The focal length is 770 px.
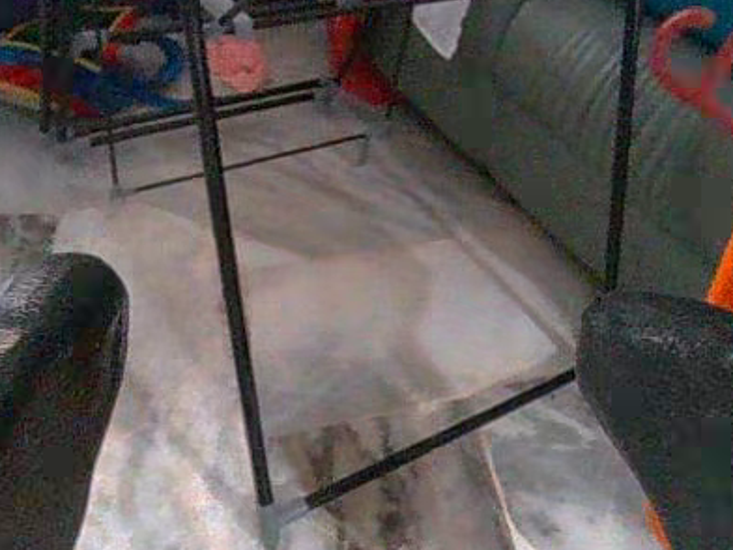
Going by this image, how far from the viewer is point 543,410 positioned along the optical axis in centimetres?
102.6

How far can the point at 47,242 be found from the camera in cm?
107.9

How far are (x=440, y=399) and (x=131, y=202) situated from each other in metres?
0.56

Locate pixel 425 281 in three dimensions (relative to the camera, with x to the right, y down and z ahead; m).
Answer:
(0.088, 0.009, 1.154)

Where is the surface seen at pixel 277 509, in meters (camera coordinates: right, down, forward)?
(-0.097, 0.255, 0.825)

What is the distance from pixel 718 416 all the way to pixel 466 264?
3.702 ft

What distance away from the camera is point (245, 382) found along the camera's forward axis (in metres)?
0.73

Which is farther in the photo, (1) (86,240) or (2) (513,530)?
(1) (86,240)

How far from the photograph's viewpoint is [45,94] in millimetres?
1031

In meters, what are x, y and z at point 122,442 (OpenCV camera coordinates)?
(-0.286, 0.196, 0.878)

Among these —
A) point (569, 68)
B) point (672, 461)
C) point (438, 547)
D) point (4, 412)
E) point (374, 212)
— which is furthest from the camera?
point (374, 212)

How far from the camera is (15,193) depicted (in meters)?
1.14

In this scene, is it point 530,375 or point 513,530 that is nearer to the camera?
point 513,530

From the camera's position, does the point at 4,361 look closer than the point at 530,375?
Yes

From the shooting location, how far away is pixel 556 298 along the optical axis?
3.869 ft

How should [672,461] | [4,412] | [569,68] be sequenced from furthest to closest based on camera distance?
[569,68]
[672,461]
[4,412]

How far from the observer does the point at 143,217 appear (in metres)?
1.15

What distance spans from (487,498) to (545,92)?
56.2 cm

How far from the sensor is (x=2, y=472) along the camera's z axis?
0.06 metres

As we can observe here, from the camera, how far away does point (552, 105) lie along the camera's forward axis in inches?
42.74

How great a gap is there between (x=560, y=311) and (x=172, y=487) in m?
0.62

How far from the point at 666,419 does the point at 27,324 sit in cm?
6.9

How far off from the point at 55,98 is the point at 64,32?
13.7cm
